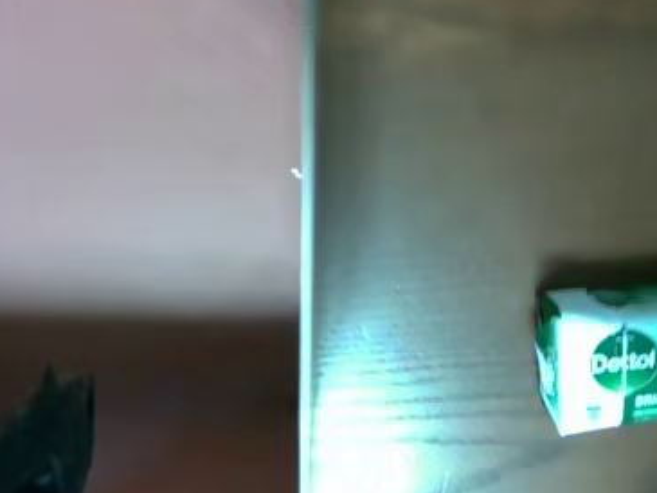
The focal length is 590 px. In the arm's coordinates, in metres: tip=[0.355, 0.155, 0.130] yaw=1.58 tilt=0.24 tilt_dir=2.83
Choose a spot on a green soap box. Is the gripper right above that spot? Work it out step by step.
Green soap box: pixel (647, 357)
Where the gripper would land: (353, 229)
Error right in the picture ≈ 0.113 m
Error up in the picture ≈ -0.045 m
Picture right, in the arm's axes = (cos(yaw), sin(yaw)) = (cos(1.58), sin(1.58)) = (-0.009, 1.000)
Picture up, in the arm's axes = (-sin(yaw), cos(yaw)) = (-1.000, -0.009)
Move = error right × picture right + error up × picture up = 0.113 × (-0.009, 1.000) + (-0.045) × (-1.000, -0.009) = (0.044, 0.113) m
Target = tip + move = (0.355, 0.155) + (0.044, 0.113) = (0.399, 0.268) m
Length of the move = √(0.044² + 0.113²) = 0.121 m
Lined up (within 0.02 m)? 0.121 ≥ 0.02, so no
